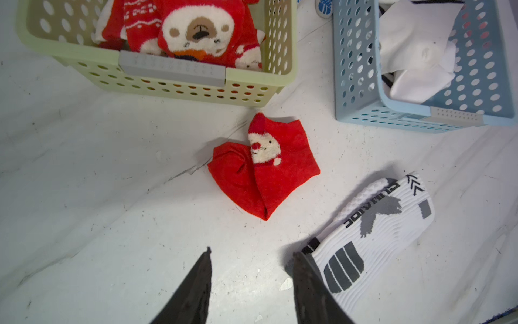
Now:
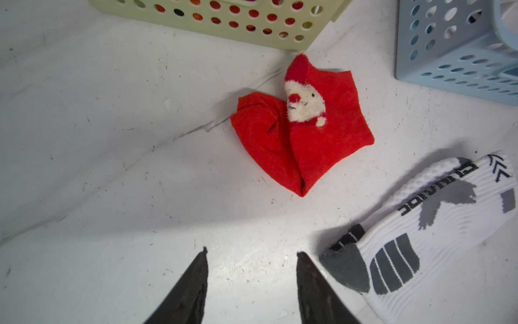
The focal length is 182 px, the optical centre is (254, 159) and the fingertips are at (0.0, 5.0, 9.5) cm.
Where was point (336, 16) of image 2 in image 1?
[279, 90]
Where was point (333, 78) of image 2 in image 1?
[286, 126]
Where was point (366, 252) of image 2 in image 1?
[319, 259]
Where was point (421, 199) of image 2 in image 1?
[360, 214]
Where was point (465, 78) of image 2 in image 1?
[383, 120]
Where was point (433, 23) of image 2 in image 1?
[353, 85]
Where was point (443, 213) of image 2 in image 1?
[378, 223]
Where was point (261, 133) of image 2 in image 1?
[231, 174]
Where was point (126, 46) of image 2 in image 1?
[125, 113]
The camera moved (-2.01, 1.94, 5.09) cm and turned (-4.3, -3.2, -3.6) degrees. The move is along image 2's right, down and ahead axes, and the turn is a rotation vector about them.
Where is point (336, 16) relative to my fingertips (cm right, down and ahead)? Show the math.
In image 1: (279, 90)
Lens distortion: small
Corrected for the turn = (279, 90) rotated by (4.3, 3.2, 3.6) degrees = (295, 75)
Disparity in y = 75 - 16 = 59 px
Pixels from centre = 75 - 159 = -84 px
Depth = (focal length · move down - pixels from centre · move ahead) / disparity = (182 · 1.94 - (-84) · 5.09) / 59 = (353.08 - (-427.56)) / 59 = 780.64 / 59 = 13.2 cm
Right of the camera ≈ 5.9 cm
Down from the camera ≈ -9.7 cm
Offset = (right, down, depth) - fingertips = (5.9, -9.7, 13.2) - (0.0, 5.0, 9.5) = (5.9, -14.7, 3.7) cm
Would closing now pinch that exact spot? no
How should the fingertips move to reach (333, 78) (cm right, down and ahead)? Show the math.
In image 1: (286, 126)
Lens distortion: small
Corrected for the turn = (286, 126) rotated by (4.3, 3.2, 3.6) degrees = (300, 114)
Disparity in y = 114 - 78 = 36 px
Pixels from centre = 114 - 159 = -45 px
Depth = (focal length · move down - pixels from centre · move ahead) / disparity = (182 · 1.94 - (-45) · 5.09) / 36 = (353.08 - (-229.05)) / 36 = 582.13 / 36 = 16.2 cm
Right of the camera ≈ 7.0 cm
Down from the camera ≈ -6.8 cm
Offset = (right, down, depth) - fingertips = (7.0, -6.8, 16.2) - (0.0, 5.0, 9.5) = (7.0, -11.8, 6.7) cm
Would closing now pinch that exact spot? no
